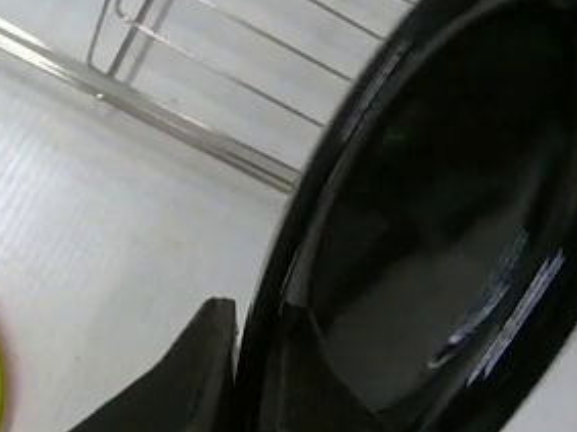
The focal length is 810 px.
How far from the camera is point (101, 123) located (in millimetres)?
416

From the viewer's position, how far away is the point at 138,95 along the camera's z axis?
423mm

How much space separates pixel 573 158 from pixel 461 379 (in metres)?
0.068

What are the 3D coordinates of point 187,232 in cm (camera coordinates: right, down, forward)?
(-5.3, 0.9, 42.1)

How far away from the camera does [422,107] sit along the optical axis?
0.177m

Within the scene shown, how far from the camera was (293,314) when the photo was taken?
0.133 metres

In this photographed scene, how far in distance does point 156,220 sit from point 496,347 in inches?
9.07

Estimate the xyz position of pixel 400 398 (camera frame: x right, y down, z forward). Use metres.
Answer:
(0.030, 0.049, 0.214)

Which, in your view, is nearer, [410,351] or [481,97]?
[481,97]

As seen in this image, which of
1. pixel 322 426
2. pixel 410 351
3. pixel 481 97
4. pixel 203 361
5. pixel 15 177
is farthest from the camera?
pixel 15 177

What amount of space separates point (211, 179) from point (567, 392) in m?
0.244

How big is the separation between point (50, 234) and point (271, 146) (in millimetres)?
126

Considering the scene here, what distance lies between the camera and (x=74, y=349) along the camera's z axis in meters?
0.398

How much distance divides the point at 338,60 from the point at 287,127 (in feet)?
0.167

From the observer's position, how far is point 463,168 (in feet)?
0.647

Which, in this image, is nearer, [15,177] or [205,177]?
[15,177]

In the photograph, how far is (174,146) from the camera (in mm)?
425

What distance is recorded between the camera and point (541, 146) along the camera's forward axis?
8.31 inches

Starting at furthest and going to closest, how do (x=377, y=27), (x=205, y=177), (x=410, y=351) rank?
(x=377, y=27)
(x=205, y=177)
(x=410, y=351)

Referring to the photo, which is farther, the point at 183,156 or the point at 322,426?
the point at 183,156

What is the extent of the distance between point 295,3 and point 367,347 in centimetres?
30.0

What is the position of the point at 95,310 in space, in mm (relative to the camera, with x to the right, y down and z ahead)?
(-97, 47, 403)

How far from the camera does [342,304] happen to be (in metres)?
0.182
